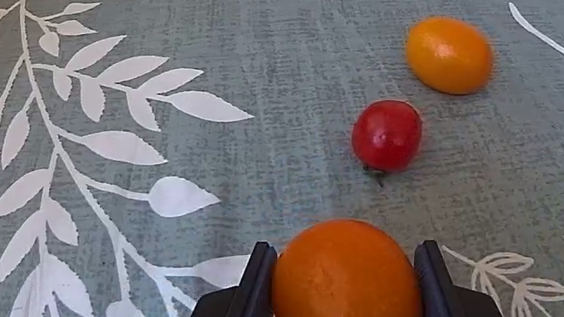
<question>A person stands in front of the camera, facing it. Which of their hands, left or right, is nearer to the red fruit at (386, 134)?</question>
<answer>Left.</answer>
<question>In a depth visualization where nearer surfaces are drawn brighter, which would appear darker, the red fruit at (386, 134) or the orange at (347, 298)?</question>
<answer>The red fruit.</answer>
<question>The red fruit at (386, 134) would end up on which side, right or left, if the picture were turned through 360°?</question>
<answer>Right.</answer>
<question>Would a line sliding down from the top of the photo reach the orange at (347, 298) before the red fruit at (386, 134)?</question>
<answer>No.</answer>
